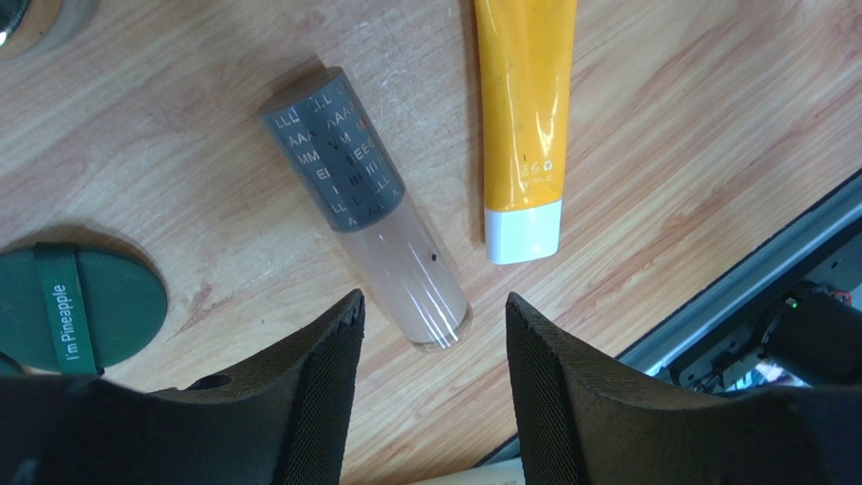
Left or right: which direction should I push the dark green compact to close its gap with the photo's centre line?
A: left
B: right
B

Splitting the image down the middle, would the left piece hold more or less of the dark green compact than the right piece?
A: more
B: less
A

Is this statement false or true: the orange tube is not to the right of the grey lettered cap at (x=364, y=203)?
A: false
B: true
A

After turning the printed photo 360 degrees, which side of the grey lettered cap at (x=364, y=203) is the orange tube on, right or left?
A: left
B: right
B

